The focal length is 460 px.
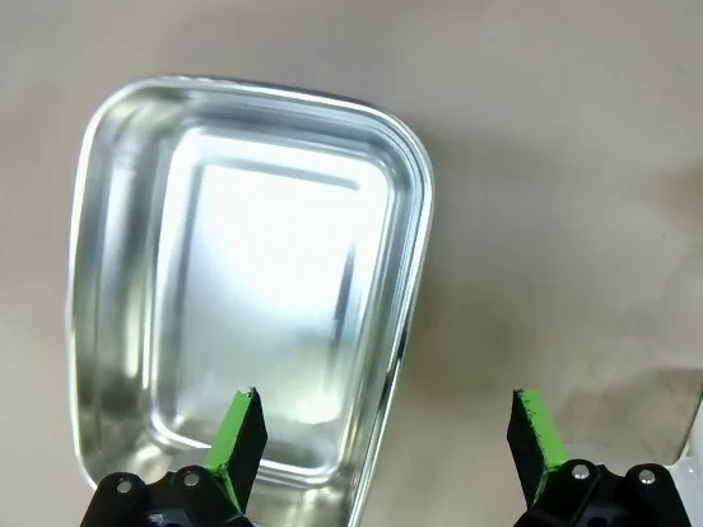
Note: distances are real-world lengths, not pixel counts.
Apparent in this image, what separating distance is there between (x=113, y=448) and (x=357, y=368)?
12.4 cm

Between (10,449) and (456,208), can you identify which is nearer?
(456,208)

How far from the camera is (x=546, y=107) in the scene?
182 mm

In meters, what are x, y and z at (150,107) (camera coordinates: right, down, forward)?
(-0.079, -0.061, 0.164)

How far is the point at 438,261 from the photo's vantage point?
19.5cm

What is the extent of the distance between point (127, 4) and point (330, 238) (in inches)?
6.26

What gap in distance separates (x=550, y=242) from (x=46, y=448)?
311 millimetres

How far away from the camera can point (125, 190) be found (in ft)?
0.58

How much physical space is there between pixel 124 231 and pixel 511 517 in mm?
237

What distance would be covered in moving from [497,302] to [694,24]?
7.08 inches

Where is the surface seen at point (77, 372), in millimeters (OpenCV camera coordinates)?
(-111, 44, 162)

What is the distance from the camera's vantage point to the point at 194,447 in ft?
0.72

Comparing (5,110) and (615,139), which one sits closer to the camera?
(615,139)

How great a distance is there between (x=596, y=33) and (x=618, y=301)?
0.12 m

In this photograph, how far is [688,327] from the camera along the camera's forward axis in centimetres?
18.9

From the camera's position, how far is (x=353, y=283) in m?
0.20

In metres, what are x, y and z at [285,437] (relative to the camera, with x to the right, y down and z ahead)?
(-0.032, 0.084, 0.212)

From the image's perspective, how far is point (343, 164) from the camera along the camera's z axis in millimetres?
191

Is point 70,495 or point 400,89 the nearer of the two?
point 400,89

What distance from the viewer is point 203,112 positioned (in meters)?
0.18

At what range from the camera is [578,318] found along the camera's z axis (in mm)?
193

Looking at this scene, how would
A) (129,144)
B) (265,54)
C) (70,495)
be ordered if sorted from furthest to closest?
(70,495) → (265,54) → (129,144)

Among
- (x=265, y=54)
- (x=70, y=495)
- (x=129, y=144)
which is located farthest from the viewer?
(x=70, y=495)
